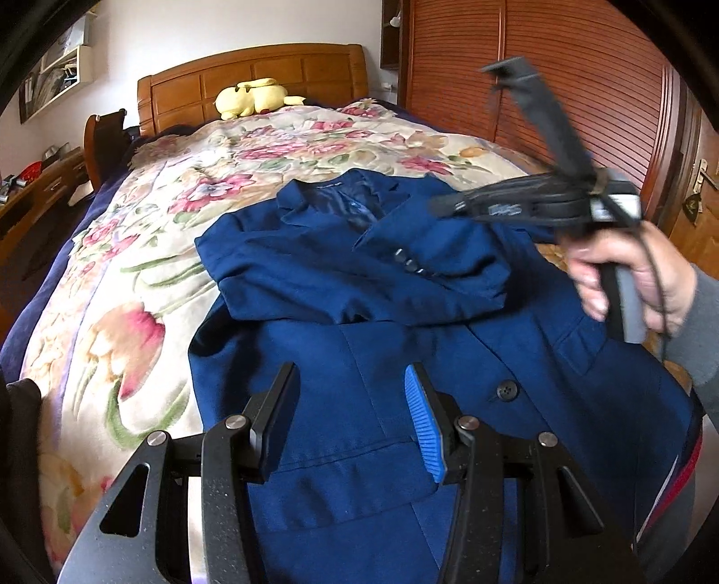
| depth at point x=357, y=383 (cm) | 20 |
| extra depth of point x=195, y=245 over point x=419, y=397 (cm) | 24 |
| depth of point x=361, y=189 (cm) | 44 |
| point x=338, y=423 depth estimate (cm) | 18 |
